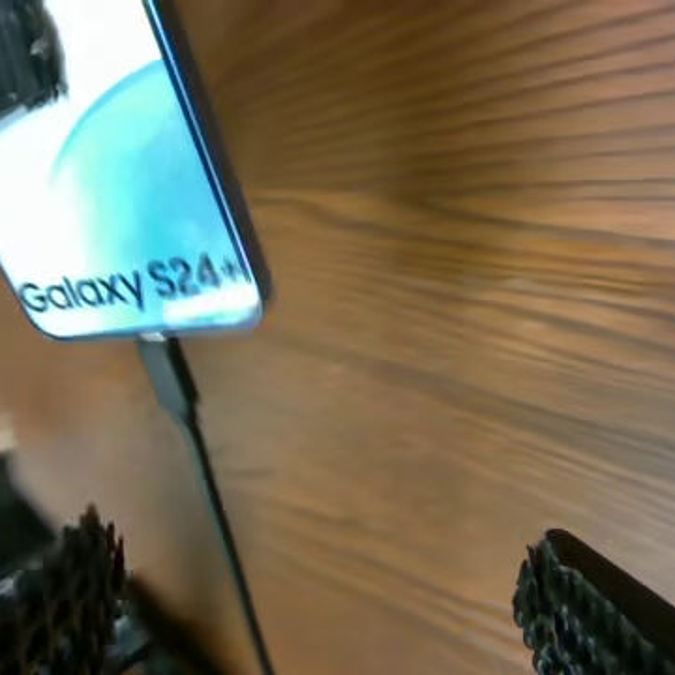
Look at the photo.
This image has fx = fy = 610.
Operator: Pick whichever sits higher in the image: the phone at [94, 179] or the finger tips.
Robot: The phone at [94, 179].
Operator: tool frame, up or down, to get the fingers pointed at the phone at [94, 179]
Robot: Up.
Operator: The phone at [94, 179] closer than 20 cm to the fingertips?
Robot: Yes.
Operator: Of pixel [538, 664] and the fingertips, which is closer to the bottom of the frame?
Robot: Pixel [538, 664].
